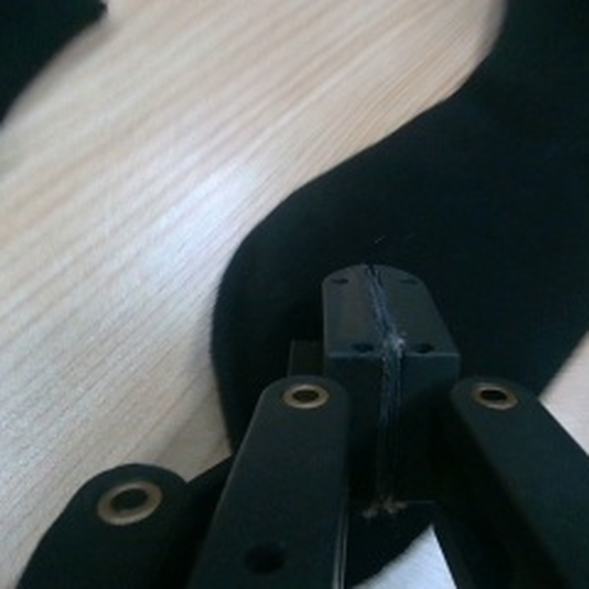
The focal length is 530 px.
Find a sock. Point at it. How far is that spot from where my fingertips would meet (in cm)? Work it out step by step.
Where the fingertips would meet: pixel (364, 330), depth ≈ 11.4 cm
Sock: pixel (519, 200), depth ≈ 15.5 cm
Ahead = object depth - fingertip depth = 15.5 - 11.4 = 4.1 cm
Right of the fingertips ≈ 4.8 cm
Down from the fingertips ≈ -3.5 cm
Distance = √(ahead² + right² + down²) = √(4.1² + 4.8² + (-3.5)²) = 7.2 cm
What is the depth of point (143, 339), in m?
0.117
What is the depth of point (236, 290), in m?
0.117
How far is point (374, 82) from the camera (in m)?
0.176
